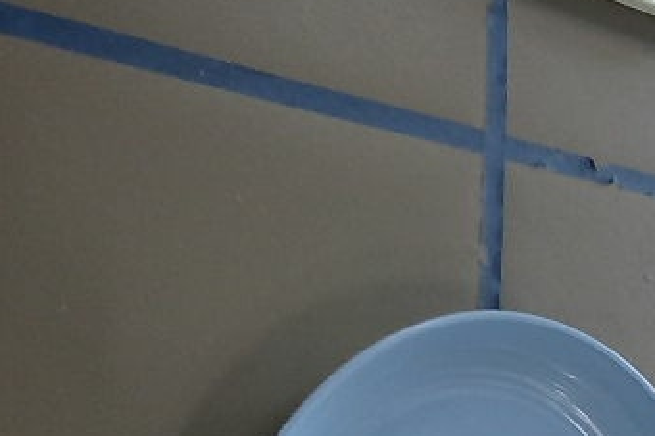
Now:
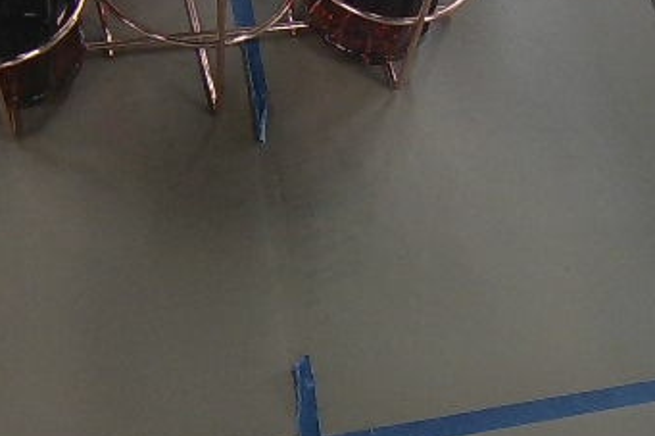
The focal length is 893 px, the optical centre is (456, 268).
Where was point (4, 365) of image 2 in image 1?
out of view
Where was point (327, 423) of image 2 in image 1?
out of view
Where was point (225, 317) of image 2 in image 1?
out of view
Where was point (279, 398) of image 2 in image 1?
out of view
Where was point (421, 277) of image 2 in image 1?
out of view
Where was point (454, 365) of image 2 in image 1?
out of view
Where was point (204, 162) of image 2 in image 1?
out of view
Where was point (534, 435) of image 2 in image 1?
out of view
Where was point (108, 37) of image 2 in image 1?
out of view
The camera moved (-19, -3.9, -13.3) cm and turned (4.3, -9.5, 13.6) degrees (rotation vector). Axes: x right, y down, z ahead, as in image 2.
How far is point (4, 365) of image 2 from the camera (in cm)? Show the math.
Match in image 1: out of view, so can't triangulate
Depth ~ 35.4 cm
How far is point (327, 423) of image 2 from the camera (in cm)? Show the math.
Match in image 1: out of view, so can't triangulate
Depth ~ 37.5 cm
